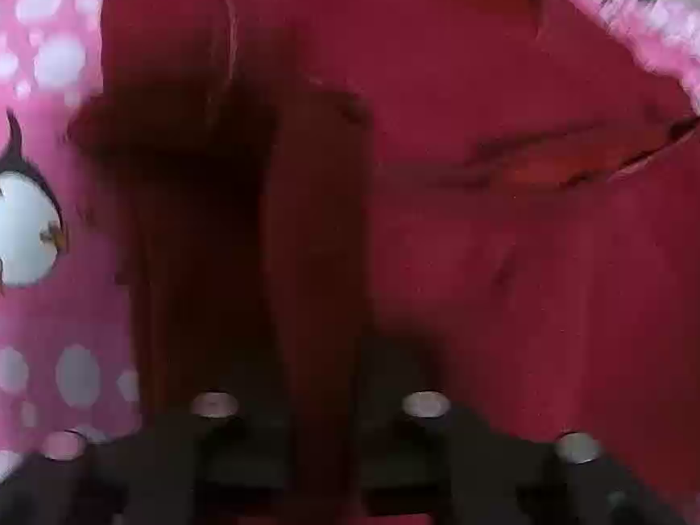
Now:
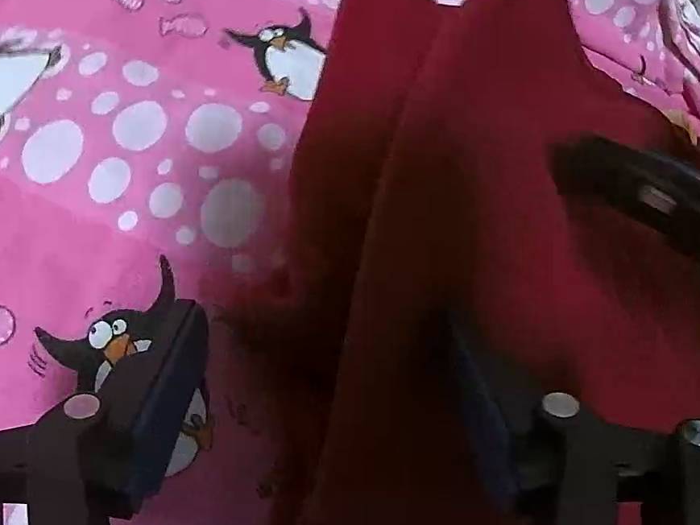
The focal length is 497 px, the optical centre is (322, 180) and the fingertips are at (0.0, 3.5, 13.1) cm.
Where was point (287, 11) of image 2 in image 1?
out of view
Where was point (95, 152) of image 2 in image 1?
out of view
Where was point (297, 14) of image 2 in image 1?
out of view
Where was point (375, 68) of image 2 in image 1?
out of view
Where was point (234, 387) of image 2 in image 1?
[82, 195]
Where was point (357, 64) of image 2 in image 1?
out of view
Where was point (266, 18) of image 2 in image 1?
out of view
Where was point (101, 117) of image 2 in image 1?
out of view
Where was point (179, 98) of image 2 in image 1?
out of view
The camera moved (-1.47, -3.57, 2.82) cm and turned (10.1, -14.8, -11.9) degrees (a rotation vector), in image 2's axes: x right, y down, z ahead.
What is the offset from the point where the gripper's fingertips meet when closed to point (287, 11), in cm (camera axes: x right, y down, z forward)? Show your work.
In image 1: out of view, so can't triangulate
Depth ≈ 21.7 cm
Right of the camera ≈ -1.6 cm
Down from the camera ≈ -7.7 cm
From the fingertips = (right, down, depth) - fingertips = (-1.6, -7.7, 21.7) - (0.0, 3.5, 13.1) = (-1.6, -11.2, 8.6) cm
Would the fingertips close on that exact spot? no
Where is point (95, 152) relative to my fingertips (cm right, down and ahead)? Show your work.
In image 1: out of view, so can't triangulate
Depth ≈ 14.6 cm
Right of the camera ≈ -7.2 cm
Down from the camera ≈ -0.9 cm
From the fingertips = (right, down, depth) - fingertips = (-7.2, -0.9, 14.6) - (0.0, 3.5, 13.1) = (-7.2, -4.4, 1.5) cm
Would the fingertips close on that exact spot? no
